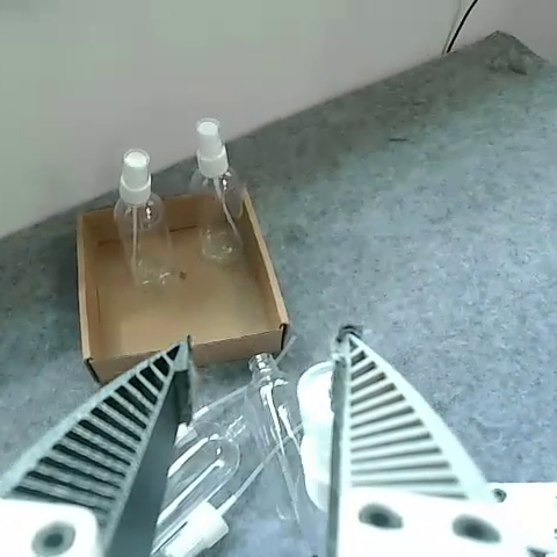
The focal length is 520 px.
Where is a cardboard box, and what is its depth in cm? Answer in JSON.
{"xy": [231, 308], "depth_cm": 41.8}
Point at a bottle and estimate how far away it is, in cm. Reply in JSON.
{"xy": [140, 209], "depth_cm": 39.6}
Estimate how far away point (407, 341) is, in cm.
39.3
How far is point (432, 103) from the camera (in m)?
0.531
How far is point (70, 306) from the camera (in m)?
0.433
